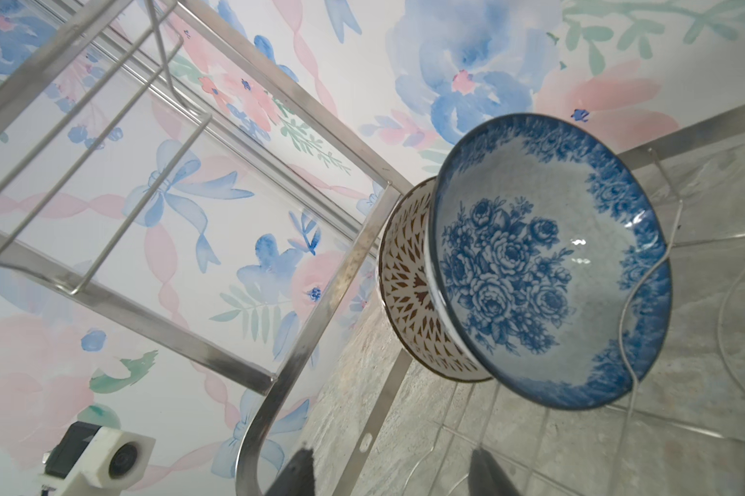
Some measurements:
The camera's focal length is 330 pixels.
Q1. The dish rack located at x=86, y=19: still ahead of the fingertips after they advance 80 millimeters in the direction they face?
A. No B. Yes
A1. B

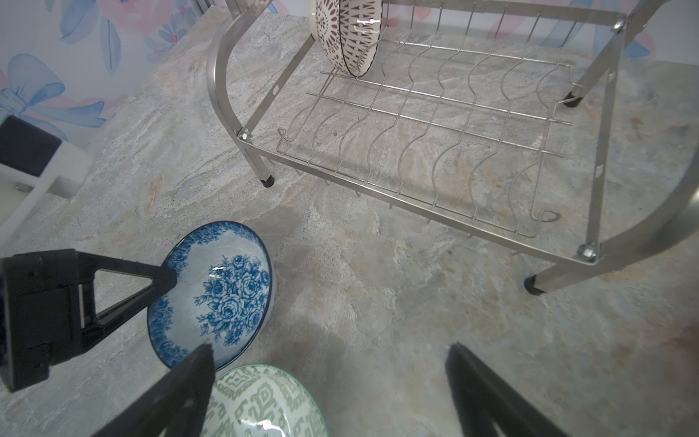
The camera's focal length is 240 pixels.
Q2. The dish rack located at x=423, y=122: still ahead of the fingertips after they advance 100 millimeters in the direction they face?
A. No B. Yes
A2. B

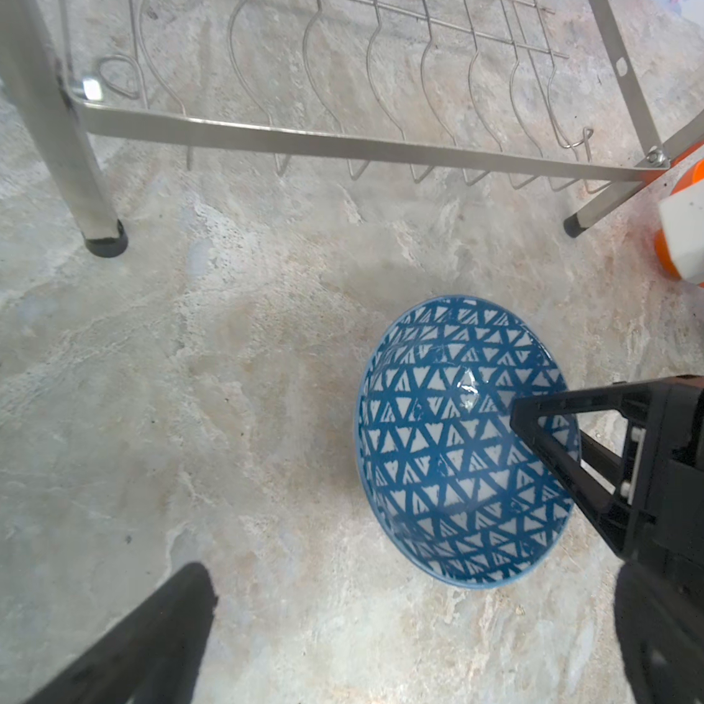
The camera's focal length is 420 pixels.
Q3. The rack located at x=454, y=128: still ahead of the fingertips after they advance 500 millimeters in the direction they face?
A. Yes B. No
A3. B

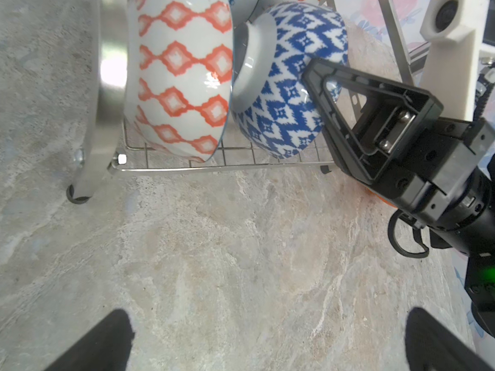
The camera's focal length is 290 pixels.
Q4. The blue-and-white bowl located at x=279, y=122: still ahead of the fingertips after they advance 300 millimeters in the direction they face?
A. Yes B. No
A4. B

